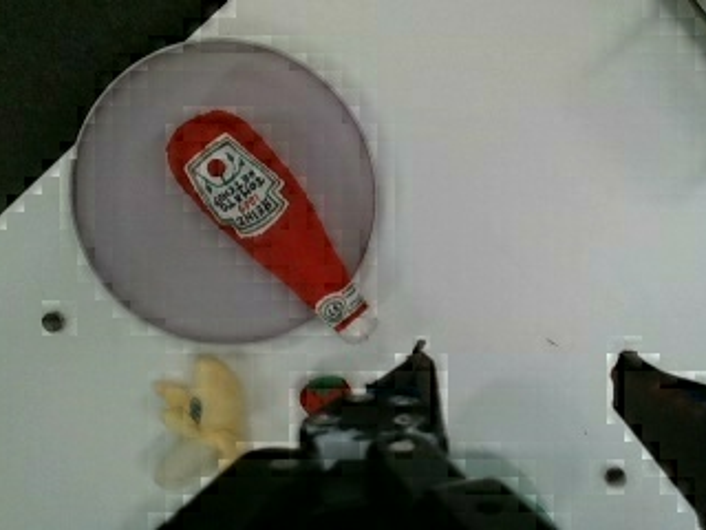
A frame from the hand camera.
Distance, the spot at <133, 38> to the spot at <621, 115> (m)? 0.99
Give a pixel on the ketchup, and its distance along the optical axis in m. <265, 226>, 0.52 m
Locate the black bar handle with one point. not visible
